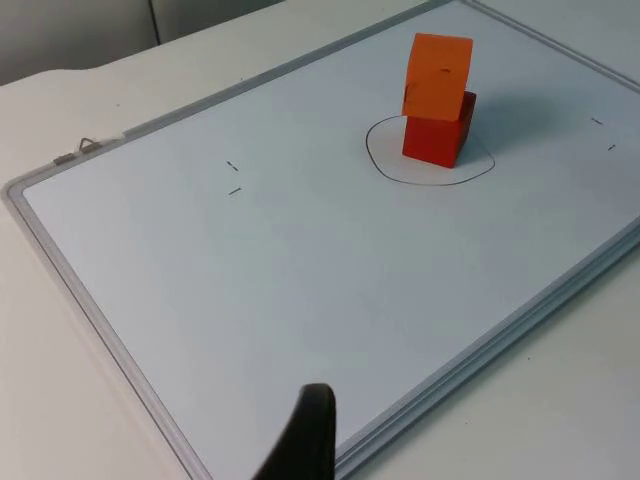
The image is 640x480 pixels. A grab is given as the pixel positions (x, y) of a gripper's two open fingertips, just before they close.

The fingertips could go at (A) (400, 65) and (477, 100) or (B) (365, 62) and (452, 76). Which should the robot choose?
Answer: A

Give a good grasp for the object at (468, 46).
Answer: [[395, 78], [477, 89]]

